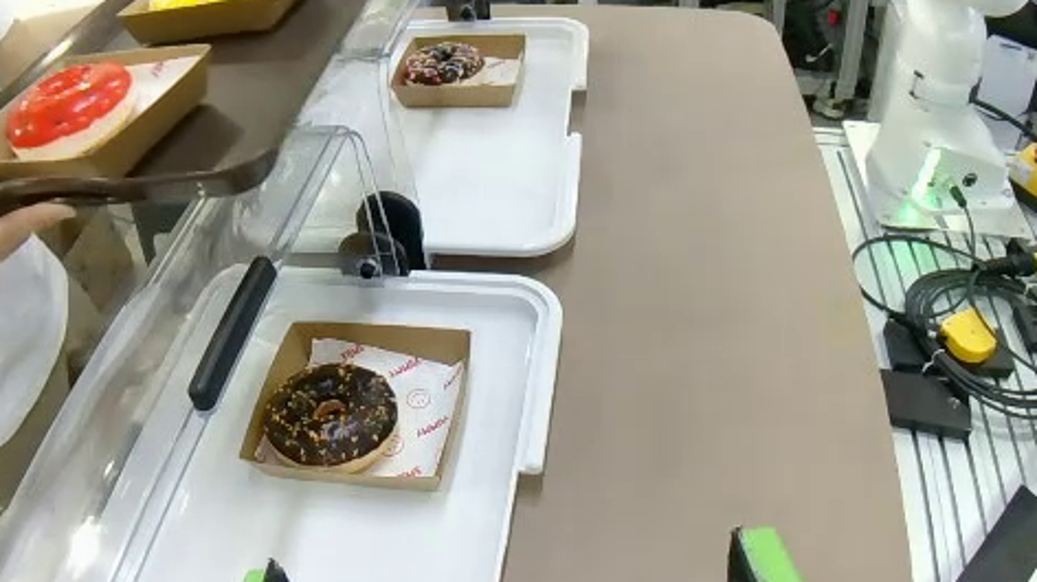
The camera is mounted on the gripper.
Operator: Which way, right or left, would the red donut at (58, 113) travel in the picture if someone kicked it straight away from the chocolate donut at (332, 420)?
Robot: left
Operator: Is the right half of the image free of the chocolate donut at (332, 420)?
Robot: yes
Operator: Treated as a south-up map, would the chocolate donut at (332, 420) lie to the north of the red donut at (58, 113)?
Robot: yes
